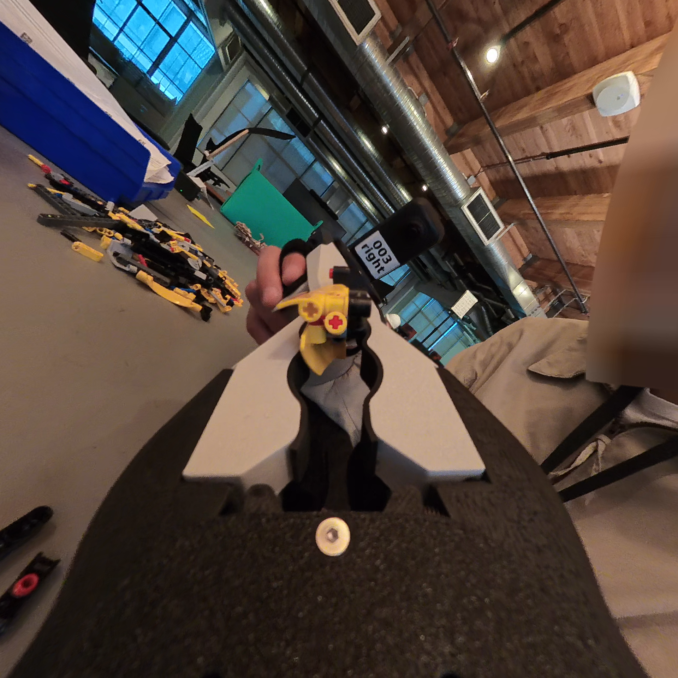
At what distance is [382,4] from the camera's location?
3156 mm

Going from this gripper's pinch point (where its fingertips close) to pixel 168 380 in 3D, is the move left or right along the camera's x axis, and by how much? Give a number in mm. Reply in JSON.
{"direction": "left", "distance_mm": 141}

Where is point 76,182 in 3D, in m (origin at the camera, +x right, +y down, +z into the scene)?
(-0.373, -0.221, 0.403)

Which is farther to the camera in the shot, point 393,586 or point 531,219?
point 531,219

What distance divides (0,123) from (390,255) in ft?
1.740

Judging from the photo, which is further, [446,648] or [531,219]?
[531,219]

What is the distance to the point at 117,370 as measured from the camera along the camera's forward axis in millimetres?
206

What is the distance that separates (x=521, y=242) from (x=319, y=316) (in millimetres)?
5439

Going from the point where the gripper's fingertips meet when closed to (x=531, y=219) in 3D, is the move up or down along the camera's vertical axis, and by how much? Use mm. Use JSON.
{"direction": "up", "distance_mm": 1533}

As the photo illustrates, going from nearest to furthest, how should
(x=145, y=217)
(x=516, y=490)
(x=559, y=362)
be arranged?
(x=516, y=490), (x=559, y=362), (x=145, y=217)

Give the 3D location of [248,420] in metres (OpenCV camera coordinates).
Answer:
(-0.024, 0.022, 0.076)

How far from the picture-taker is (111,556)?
0.050 m

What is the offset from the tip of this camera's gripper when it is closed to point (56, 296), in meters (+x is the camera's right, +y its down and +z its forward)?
(-0.215, -0.018, 0.063)

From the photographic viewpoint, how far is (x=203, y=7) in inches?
159.29

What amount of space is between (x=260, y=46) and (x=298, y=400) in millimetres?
6568

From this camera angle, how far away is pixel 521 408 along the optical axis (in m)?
0.335

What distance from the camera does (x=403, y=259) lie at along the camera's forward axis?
26.9cm

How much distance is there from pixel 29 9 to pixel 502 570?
805 mm

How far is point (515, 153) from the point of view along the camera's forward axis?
11.300 feet

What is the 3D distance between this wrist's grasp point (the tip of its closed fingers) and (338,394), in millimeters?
251

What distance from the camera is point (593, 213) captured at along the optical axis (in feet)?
9.847

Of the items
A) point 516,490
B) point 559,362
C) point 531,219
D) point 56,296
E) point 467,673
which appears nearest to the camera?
point 467,673

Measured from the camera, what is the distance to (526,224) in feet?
13.236

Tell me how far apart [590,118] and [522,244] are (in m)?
2.113

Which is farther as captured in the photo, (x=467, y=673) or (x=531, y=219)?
(x=531, y=219)

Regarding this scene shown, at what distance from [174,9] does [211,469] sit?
739.5 centimetres

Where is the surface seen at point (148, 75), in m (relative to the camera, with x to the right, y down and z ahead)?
(-3.135, -4.345, 4.689)
